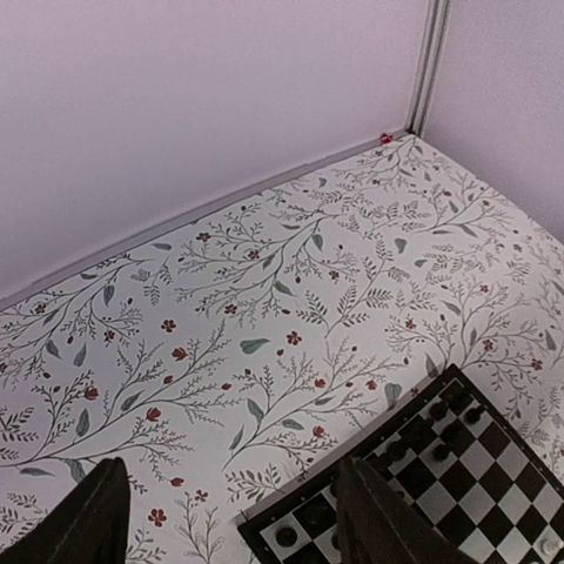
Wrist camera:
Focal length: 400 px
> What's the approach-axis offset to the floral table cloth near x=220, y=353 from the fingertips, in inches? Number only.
11.3
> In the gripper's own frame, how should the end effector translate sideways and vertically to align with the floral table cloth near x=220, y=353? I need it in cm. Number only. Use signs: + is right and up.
(-1.4, -17.0)
